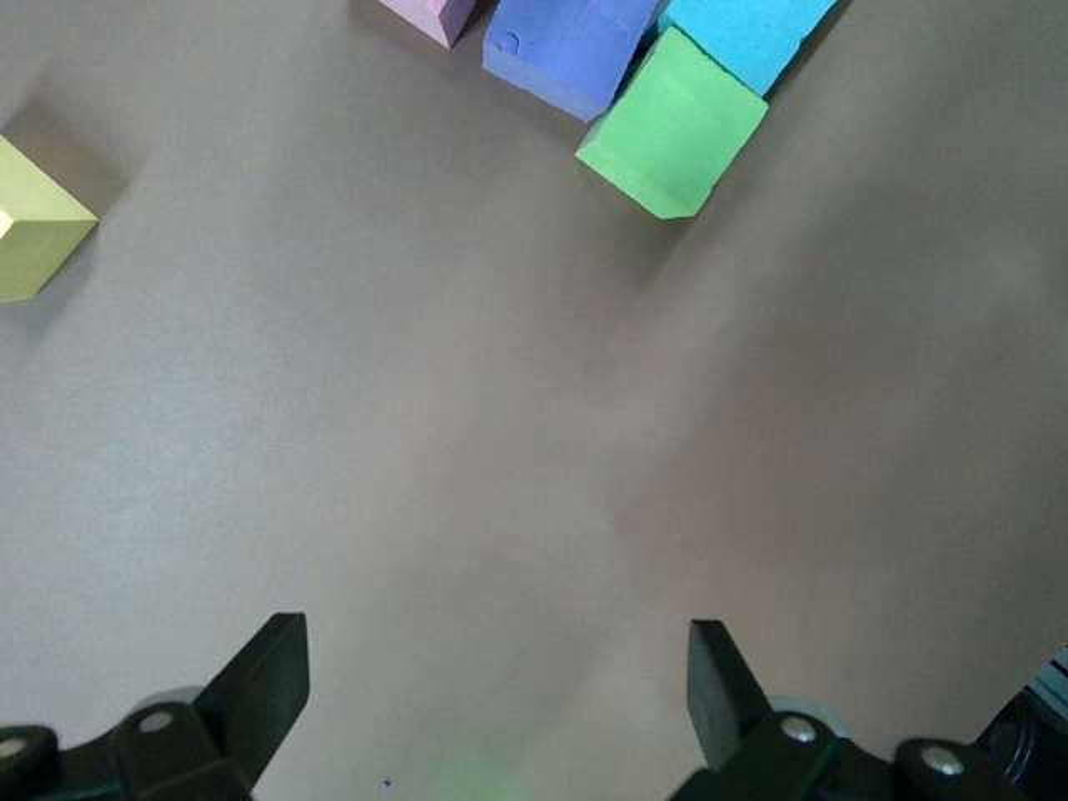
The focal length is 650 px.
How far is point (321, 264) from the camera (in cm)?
36.1
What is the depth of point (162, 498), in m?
0.395
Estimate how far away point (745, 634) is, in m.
0.453
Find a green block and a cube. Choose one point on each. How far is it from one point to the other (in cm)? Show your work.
Green block: at (685, 117), depth ≈ 29.5 cm
Cube: at (564, 50), depth ≈ 28.4 cm
Offset across the image ≈ 6.1 cm
Depth offset = 29.5 − 28.4 = 1.1 cm
Distance = √(offset across the image² + depth offset²) = √(6.1² + 1.1²) = 6.2 cm
